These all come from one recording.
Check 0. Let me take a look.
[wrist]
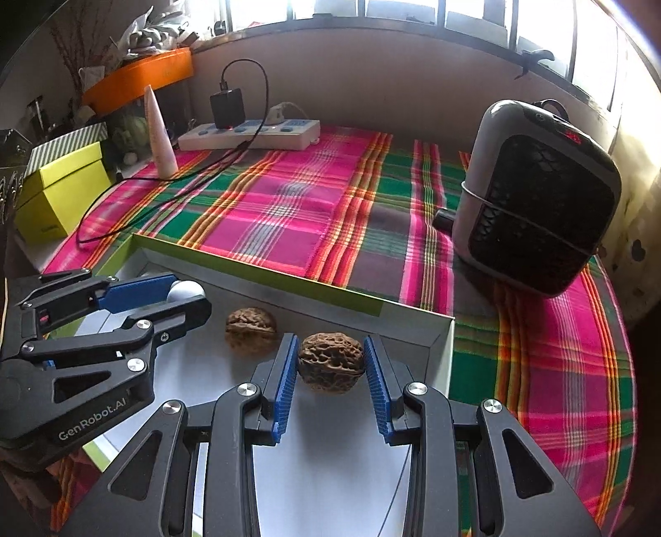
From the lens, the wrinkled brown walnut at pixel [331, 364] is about 10 cm away.
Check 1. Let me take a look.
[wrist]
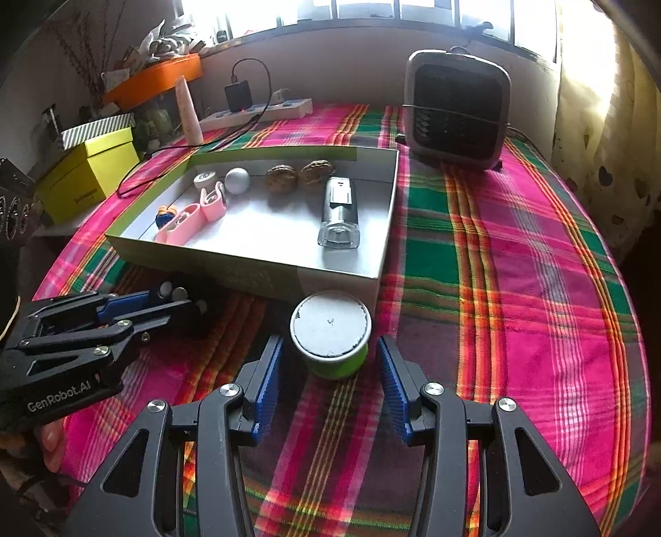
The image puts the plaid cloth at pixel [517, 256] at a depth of 15 cm.
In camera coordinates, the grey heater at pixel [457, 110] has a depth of 19 cm.
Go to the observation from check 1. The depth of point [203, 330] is 14 cm.
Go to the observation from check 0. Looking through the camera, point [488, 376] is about 13 cm away.
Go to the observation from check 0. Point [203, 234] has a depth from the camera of 21 cm.
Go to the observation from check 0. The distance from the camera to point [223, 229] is 21 cm.
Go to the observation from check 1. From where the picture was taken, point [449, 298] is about 14 cm away.
